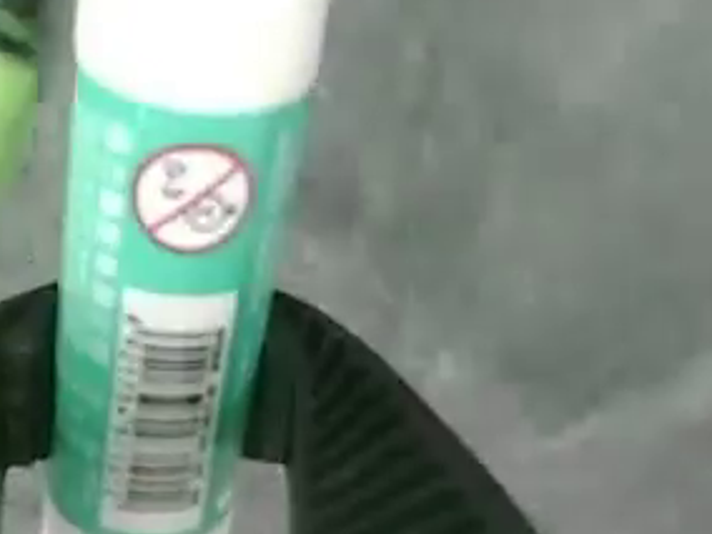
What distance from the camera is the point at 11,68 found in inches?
6.39

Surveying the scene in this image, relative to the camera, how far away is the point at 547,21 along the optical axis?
0.18 metres

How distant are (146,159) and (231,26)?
15 millimetres

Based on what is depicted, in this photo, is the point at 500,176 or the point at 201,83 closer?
the point at 201,83

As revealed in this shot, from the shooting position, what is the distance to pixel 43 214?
0.18 metres

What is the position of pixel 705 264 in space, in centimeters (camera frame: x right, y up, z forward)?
(6.0, 0.1, 20.5)

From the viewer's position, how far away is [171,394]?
113 mm

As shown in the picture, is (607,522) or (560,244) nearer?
(560,244)

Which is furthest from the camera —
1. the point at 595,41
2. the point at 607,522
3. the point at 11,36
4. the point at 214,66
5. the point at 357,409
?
the point at 607,522

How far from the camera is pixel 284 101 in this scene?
0.318 feet

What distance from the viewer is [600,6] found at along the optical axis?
0.18m

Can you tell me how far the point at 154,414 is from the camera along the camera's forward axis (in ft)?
0.37

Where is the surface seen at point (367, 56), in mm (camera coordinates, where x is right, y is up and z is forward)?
(2, 34, 181)

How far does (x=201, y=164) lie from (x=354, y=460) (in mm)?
30

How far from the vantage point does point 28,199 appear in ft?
0.59

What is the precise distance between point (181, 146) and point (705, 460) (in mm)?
152

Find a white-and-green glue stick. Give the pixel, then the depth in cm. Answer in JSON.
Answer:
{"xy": [184, 169], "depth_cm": 9.7}
